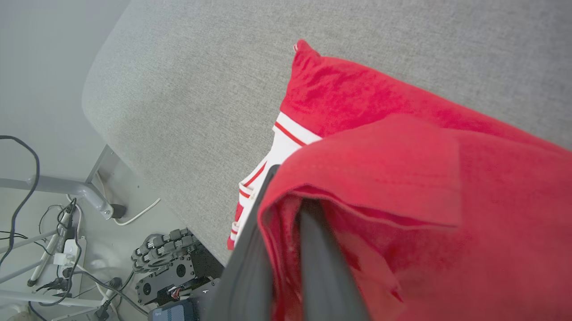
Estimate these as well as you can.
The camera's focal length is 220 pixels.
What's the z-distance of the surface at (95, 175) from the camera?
35.8 in
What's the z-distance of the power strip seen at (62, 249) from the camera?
33.3 in
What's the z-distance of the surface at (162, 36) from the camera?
12.4 in
